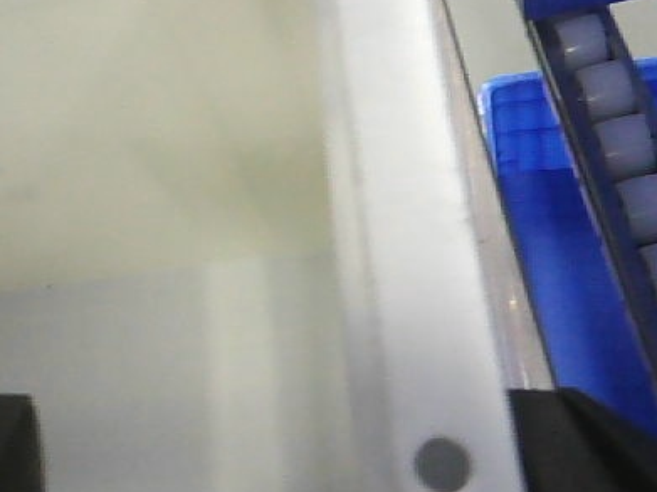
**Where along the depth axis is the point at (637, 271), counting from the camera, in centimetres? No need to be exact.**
38 cm

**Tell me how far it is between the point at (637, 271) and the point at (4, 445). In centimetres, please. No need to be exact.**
33 cm

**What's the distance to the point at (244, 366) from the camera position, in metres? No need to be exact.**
0.36 m

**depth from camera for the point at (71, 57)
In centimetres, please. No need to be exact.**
24 cm

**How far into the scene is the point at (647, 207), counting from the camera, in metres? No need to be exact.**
0.39 m

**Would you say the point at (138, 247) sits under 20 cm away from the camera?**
no

